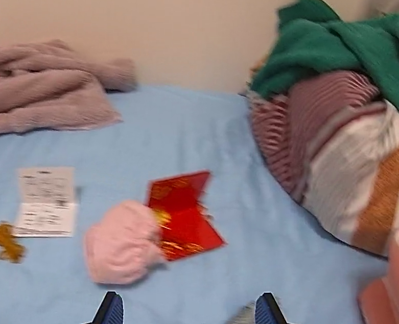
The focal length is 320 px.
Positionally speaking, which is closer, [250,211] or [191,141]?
[250,211]

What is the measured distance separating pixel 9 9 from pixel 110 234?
715 millimetres

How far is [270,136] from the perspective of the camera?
56.2cm

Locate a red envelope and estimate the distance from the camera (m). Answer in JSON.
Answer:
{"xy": [189, 215], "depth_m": 0.449}

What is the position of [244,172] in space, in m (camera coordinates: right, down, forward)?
(0.080, 0.017, 0.556)

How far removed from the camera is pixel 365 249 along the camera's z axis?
1.424 ft

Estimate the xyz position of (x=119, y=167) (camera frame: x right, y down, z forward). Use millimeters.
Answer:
(-134, 7, 517)

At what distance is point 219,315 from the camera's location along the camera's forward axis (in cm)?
32.6

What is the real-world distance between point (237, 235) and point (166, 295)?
14.1 centimetres

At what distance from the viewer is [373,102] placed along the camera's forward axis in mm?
392

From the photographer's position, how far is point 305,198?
0.480m

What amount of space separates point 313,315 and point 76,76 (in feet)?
2.102

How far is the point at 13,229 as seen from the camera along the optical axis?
0.376m

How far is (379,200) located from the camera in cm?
38.3

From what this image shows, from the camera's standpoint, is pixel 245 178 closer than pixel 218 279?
No

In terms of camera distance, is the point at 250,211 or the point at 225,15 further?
the point at 225,15

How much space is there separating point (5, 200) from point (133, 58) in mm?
500

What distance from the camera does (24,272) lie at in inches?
12.85
